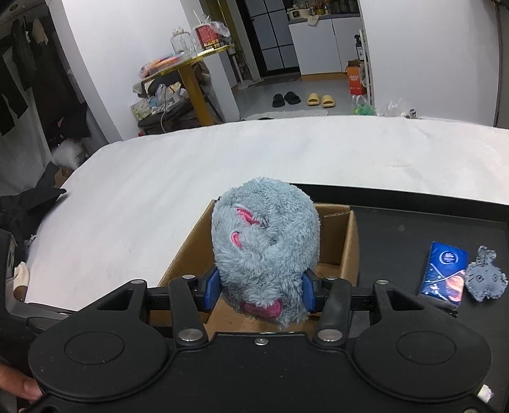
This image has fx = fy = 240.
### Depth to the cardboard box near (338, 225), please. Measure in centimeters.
21.2 cm

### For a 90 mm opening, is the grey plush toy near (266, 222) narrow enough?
yep

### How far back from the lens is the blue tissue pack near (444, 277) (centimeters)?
18.5 cm

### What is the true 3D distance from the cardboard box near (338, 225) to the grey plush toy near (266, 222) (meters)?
0.118 m

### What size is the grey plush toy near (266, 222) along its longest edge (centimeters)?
7.7 cm

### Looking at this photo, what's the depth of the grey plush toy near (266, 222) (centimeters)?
11.8 cm

